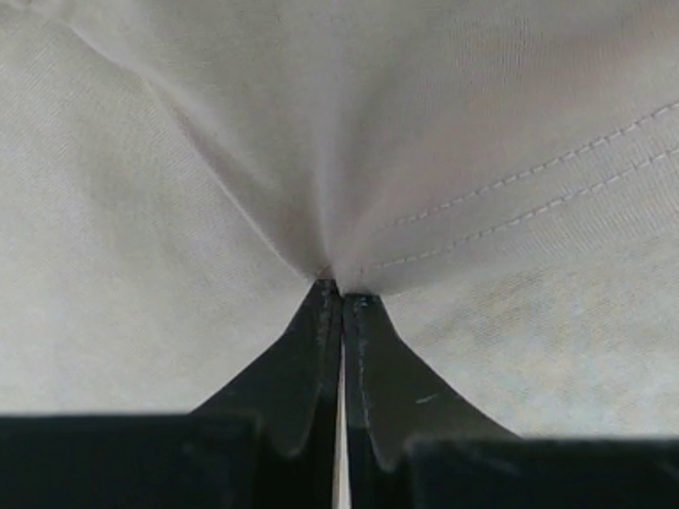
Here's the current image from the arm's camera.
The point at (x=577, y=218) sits 13.9 centimetres from the camera.
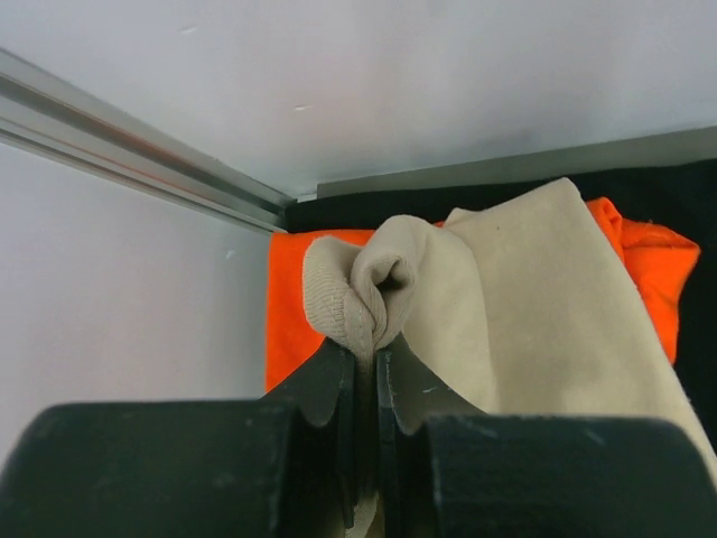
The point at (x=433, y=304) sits 18.5 centimetres from the camera.
